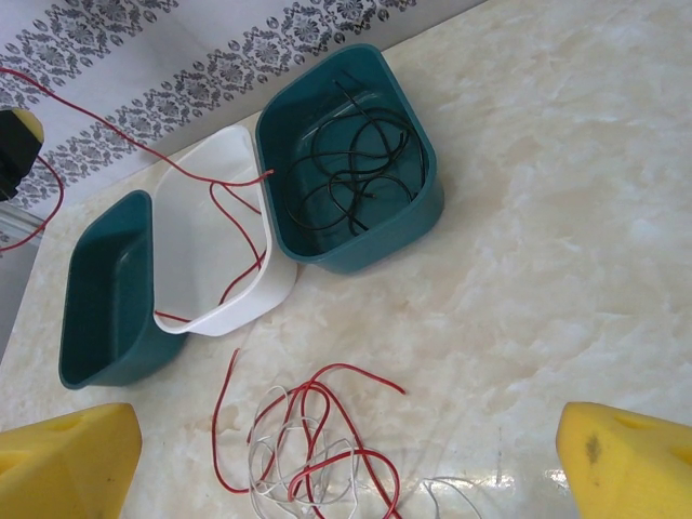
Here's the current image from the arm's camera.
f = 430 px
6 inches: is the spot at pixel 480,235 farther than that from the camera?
yes
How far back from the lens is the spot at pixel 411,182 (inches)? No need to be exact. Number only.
17
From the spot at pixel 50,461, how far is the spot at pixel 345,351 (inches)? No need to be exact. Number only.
13
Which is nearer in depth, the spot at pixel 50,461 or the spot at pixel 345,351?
spot at pixel 50,461
